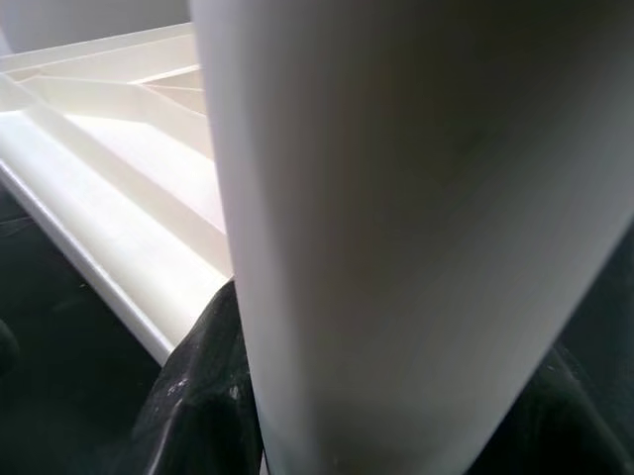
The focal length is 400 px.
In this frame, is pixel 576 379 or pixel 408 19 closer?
pixel 408 19

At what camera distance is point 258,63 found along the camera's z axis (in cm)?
4.3

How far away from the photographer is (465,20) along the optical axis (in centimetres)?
3.8

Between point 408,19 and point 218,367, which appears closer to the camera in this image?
point 408,19

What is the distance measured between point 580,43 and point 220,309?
0.200 feet

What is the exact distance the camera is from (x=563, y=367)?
61 mm

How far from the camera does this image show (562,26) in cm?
3.9

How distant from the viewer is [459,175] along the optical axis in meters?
0.04

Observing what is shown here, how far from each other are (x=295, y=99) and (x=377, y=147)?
0.01 meters

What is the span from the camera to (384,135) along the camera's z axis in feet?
0.14

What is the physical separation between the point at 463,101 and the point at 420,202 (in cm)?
1.2

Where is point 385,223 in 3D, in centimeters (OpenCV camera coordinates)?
(0.8, -0.1, 4.8)

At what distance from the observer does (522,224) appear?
0.163 feet

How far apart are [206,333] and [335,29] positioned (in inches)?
1.89

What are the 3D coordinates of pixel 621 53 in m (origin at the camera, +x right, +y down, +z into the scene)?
(0.033, -0.019, 0.043)

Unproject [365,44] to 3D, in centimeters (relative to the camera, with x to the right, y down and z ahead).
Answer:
(0.5, -1.9, 4.1)

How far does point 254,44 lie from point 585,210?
0.05m

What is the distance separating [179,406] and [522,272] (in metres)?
0.05

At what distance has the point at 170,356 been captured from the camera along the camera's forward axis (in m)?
0.06

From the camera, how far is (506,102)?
4.2cm
